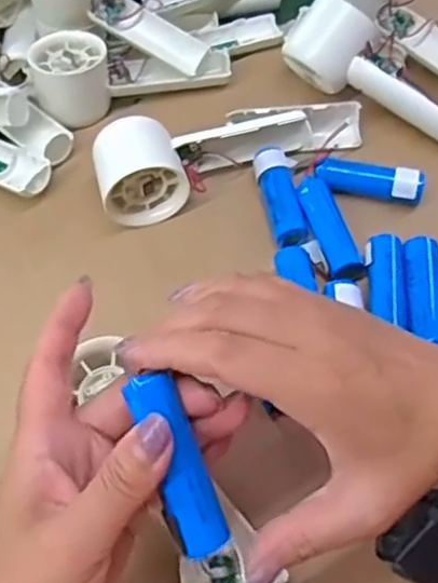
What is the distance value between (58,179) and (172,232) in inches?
3.80

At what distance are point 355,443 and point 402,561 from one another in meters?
0.07

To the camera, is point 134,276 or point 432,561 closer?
point 432,561

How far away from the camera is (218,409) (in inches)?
12.03

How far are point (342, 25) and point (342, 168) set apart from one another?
0.358 ft

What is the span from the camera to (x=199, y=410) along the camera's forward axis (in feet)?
1.00

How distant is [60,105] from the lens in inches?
20.48

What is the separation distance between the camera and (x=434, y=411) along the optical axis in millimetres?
298

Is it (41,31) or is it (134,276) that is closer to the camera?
(134,276)

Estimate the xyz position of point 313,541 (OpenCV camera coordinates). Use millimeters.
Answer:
(36, 96, 295)

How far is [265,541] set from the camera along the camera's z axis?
0.976ft

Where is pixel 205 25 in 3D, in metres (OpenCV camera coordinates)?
(-0.012, -0.226, 0.590)

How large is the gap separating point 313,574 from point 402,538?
0.212 ft

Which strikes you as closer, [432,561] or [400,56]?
[432,561]

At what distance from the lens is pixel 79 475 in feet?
1.01

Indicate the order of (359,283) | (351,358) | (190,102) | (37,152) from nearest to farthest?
(351,358)
(359,283)
(37,152)
(190,102)

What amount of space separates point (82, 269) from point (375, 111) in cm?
24.1

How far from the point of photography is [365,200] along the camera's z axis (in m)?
0.49

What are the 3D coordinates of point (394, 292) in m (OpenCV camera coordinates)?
(0.105, -0.001, 0.436)

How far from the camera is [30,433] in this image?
0.30 meters

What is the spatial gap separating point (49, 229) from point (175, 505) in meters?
0.25

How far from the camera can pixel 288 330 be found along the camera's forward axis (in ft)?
0.98

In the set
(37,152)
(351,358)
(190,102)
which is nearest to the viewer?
(351,358)
